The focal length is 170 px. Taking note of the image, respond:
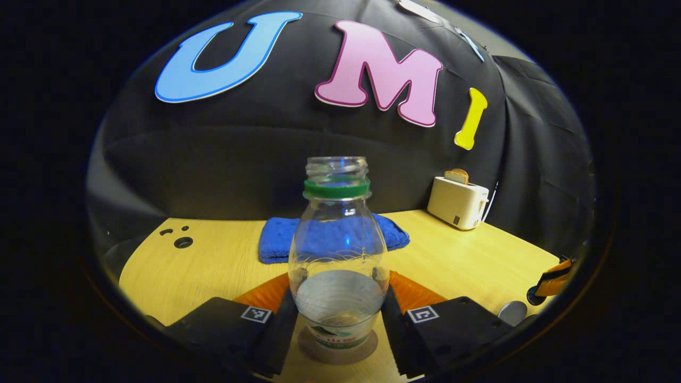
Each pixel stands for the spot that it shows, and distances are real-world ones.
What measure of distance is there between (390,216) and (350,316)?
486 millimetres

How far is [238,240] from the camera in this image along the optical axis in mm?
310

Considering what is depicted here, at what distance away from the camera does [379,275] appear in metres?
0.083

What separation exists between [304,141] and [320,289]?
31.9cm

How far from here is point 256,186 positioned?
34.6 cm

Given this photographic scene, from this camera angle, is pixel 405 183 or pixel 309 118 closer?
pixel 309 118

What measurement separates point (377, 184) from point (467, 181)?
34.2cm

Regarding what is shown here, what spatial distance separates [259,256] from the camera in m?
0.264

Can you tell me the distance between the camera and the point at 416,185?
0.524 meters

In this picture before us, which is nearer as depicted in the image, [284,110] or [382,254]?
[382,254]

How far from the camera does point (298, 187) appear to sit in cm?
38.1

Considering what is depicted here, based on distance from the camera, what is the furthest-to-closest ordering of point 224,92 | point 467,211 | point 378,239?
point 467,211, point 224,92, point 378,239

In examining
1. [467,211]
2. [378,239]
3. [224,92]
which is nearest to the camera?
[378,239]

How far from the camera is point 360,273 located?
0.254 ft

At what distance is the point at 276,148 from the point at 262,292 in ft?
1.004

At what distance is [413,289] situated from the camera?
0.295 ft

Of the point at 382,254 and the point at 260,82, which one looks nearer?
the point at 382,254

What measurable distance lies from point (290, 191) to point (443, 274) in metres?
0.399

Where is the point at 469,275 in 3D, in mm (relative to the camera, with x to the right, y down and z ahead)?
(283, 203, 250)

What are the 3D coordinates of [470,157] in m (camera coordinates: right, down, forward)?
(0.546, -0.175, 0.545)

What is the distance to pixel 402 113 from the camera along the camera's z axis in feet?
1.161

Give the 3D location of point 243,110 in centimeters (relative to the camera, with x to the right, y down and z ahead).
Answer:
(-18.8, -18.3, 25.3)

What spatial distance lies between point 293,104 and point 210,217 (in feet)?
1.209
